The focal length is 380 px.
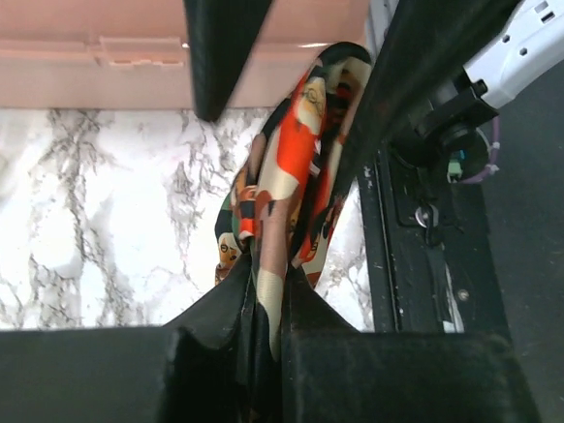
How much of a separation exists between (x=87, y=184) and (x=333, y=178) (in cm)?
38.4

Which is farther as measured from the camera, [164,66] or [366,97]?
[164,66]

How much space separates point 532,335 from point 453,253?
4.85 inches

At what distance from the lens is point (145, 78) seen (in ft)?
1.287

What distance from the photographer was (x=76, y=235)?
1.327ft

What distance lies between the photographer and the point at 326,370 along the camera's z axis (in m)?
0.035

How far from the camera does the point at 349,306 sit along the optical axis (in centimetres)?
40.4

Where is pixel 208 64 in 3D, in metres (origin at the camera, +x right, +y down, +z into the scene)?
(-0.023, -0.047, 0.122)

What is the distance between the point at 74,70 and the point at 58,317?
24.2cm

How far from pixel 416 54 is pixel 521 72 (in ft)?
0.928

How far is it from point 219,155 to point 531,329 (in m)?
0.407

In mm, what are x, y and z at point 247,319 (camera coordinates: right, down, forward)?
(-7, 23, 80)

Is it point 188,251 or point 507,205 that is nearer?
point 188,251

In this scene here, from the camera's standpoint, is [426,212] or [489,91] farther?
[426,212]

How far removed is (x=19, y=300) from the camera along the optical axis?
37.8 cm

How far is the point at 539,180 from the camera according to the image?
0.476m

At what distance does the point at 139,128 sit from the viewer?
454 millimetres

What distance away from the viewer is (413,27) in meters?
0.084

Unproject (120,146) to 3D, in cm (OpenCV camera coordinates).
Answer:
(-18.6, -7.5, 44.4)

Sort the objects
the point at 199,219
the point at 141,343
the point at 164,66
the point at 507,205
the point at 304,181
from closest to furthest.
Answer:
the point at 141,343 < the point at 304,181 < the point at 164,66 < the point at 199,219 < the point at 507,205

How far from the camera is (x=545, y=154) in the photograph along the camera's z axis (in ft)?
1.610

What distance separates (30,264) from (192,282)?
0.539 feet

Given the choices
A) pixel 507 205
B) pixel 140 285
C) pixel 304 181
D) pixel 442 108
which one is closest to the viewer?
pixel 304 181
